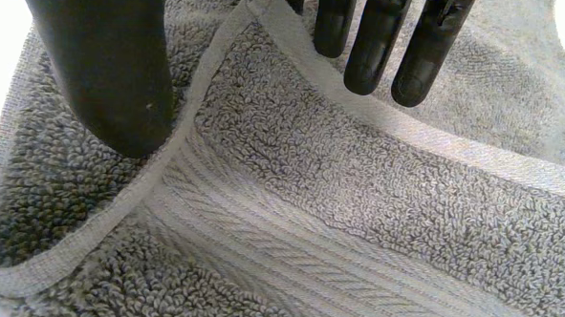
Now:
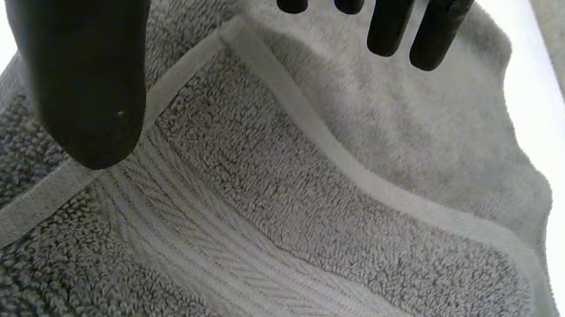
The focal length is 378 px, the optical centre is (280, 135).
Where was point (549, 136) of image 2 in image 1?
out of view
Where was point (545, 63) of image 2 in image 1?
out of view
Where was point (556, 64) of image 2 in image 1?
out of view
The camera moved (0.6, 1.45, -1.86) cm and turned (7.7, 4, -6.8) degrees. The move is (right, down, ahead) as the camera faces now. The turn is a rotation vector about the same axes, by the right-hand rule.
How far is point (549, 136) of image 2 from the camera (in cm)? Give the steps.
Same point in image 1: out of view, so can't triangulate
Depth by eye: about 49.6 cm
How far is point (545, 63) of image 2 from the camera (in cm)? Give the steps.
Same point in image 1: out of view, so can't triangulate
Depth by eye: about 63.0 cm
